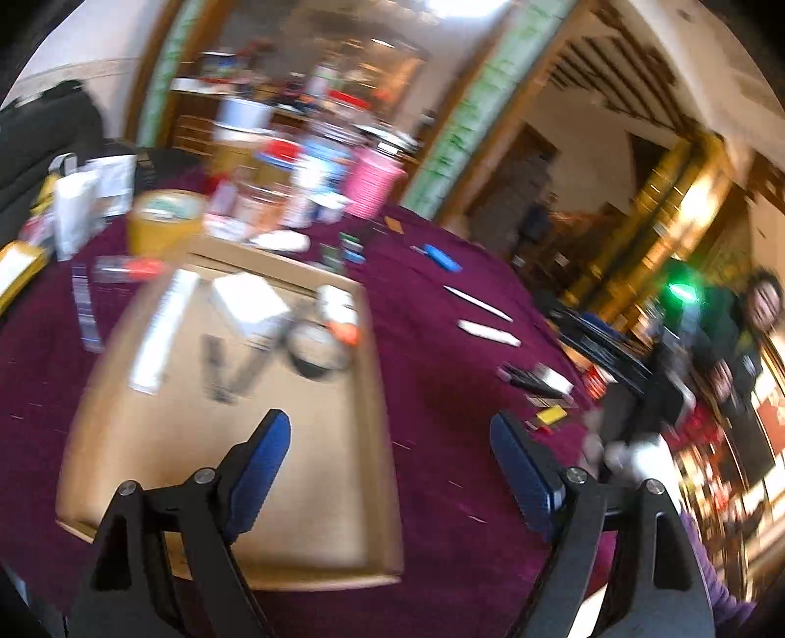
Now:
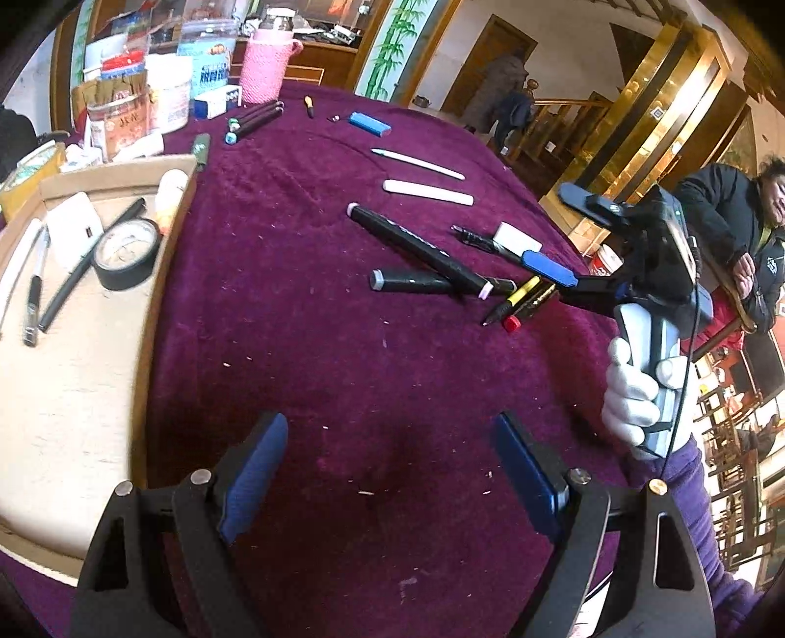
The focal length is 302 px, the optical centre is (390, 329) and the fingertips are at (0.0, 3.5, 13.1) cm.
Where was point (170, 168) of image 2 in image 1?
[330, 282]
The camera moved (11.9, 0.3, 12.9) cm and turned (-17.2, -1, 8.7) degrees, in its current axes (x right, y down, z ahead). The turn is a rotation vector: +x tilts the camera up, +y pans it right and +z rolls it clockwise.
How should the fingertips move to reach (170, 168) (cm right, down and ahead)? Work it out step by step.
Same point in image 1: (330, 282)
Lens distortion: too large to triangulate
Estimated depth ≈ 18.3 cm
Right of the camera ≈ -19.3 cm
Down from the camera ≈ -14.2 cm
Offset = (right, down, depth) - fingertips = (-19.3, -14.2, 18.3) - (0.0, 3.5, 13.1) = (-19.3, -17.7, 5.2) cm
If I closed now, would that point be between the fingertips? no
